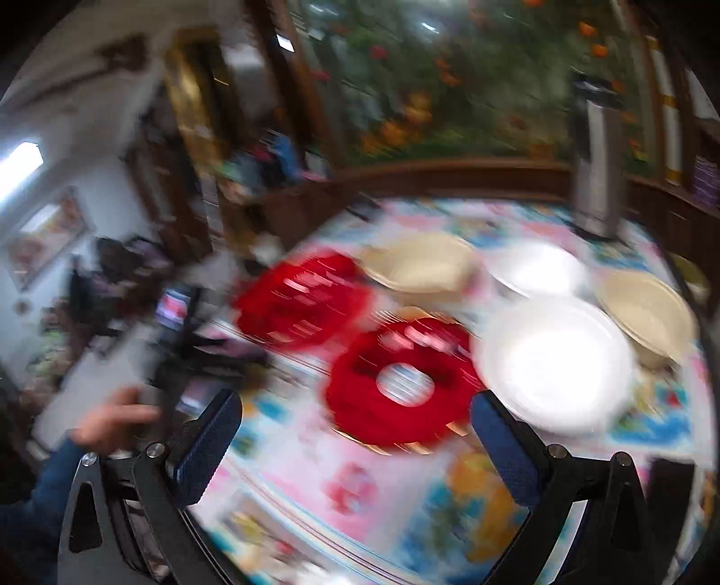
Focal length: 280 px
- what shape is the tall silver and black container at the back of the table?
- Tall cylinder
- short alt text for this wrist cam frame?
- Blurry view of dishes on a patterned table
- Find the depth of the point at <117, 317>.
- The estimated depth of the point at <117, 317> from the camera is 256.9 centimeters.
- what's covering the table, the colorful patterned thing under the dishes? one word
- Tablecloth
- What's the distance from my viewpoint to the point at <509, 501>?
- The distance from the camera to the point at <509, 501> is 15.3 centimeters.
